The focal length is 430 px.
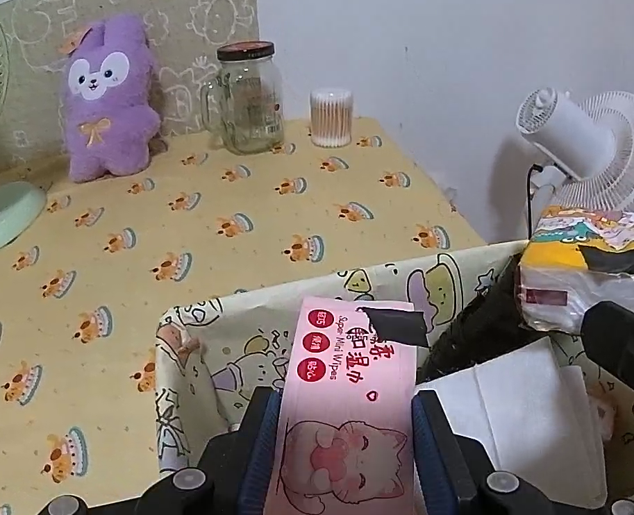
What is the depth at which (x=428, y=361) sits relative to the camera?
22.0 cm

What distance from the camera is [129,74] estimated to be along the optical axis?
0.473m

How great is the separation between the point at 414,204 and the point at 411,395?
1.100 feet

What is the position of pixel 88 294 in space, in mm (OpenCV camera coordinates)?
(-200, 29, 334)

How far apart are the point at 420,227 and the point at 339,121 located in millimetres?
217

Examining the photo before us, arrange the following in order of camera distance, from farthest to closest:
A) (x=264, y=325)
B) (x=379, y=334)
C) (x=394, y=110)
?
(x=394, y=110), (x=264, y=325), (x=379, y=334)

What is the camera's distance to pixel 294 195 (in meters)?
0.450

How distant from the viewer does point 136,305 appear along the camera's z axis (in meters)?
0.323

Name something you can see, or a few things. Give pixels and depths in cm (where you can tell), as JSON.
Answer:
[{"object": "cotton swab cup", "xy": [332, 119], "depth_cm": 53.7}, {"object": "yellow patterned cloth", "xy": [60, 256], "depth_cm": 38.2}, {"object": "glass jar", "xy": [251, 100]}, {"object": "purple plush", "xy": [108, 103], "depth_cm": 46.9}, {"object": "open fabric bin", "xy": [185, 353], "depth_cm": 16.8}]

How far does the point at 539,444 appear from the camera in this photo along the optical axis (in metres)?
0.125

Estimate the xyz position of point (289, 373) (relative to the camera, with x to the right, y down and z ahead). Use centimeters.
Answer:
(-0.8, 3.5, 12.6)

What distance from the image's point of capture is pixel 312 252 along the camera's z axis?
370mm

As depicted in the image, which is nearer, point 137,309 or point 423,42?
point 137,309

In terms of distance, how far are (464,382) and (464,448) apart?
0.233ft

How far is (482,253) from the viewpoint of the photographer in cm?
20.4

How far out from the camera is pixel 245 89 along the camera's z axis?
49.4 centimetres

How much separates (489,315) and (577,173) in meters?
0.561
